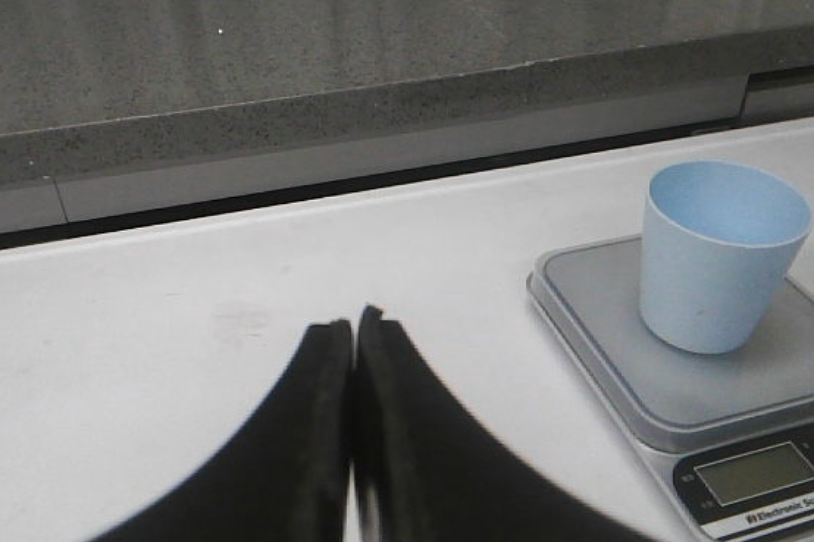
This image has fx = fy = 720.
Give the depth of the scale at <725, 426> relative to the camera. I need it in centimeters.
34.9 centimetres

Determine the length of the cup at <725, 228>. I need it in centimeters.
10.0 centimetres

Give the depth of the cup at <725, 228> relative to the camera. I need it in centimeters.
39.3 centimetres

